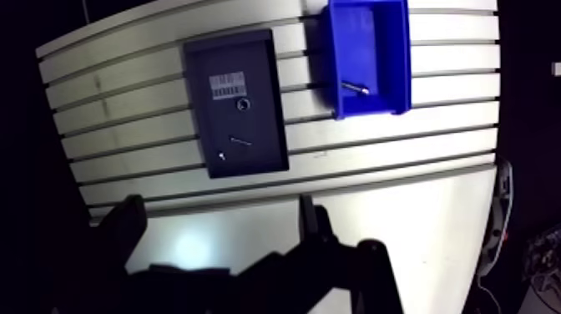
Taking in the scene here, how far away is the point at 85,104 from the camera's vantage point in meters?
0.47

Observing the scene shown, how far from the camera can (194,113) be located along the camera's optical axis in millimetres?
478

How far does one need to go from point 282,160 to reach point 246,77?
140 mm

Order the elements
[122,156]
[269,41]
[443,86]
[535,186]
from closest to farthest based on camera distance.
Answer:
1. [269,41]
2. [443,86]
3. [122,156]
4. [535,186]

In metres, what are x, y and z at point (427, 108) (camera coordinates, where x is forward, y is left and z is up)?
(0.468, -0.240, 0.091)

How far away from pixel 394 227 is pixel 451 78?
28.0cm

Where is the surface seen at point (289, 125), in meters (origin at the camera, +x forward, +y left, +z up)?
(0.484, -0.018, 0.061)

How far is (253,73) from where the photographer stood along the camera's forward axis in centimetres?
44.6

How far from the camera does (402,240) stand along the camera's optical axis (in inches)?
22.05

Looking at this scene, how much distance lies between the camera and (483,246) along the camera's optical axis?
0.59m

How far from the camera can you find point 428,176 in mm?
513

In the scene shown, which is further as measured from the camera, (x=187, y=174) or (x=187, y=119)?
(x=187, y=174)

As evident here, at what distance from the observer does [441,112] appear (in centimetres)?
47.0

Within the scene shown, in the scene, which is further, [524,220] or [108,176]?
[524,220]

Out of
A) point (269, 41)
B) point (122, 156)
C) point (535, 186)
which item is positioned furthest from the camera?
point (535, 186)

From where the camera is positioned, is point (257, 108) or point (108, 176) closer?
point (257, 108)

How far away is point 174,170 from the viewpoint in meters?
0.52

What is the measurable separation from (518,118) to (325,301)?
5.249 ft

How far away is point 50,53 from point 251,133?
39.8cm

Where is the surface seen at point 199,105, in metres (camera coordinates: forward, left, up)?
(0.460, 0.114, 0.089)

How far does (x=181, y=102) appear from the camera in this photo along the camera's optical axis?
0.47 meters

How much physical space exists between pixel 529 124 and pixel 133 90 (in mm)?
1973

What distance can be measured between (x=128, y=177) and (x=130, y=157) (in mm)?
42
